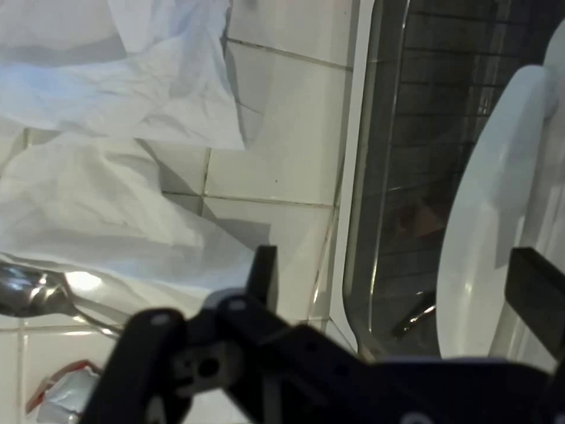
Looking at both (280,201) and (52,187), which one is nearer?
(52,187)

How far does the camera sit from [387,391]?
0.244 ft

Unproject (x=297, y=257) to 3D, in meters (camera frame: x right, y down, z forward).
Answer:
(0.013, 0.039, 0.372)

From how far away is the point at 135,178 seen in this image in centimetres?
29.8

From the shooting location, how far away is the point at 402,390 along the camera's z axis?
0.245 ft

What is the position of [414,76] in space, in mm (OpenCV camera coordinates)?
(85, -88, 273)

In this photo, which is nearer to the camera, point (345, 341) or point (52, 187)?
point (52, 187)

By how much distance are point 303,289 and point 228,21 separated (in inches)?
8.83

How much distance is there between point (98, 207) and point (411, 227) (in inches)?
8.51

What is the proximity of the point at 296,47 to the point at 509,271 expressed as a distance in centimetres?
22.3

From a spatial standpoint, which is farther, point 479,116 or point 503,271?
point 479,116

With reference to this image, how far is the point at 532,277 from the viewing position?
0.452ft

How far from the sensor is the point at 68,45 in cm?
26.6

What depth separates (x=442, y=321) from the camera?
0.178 m

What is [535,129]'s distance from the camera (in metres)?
0.146

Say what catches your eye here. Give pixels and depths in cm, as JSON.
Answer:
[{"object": "handle", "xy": [484, 206], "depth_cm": 15.0}]

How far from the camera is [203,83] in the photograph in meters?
0.266

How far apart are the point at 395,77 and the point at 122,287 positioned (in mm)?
243
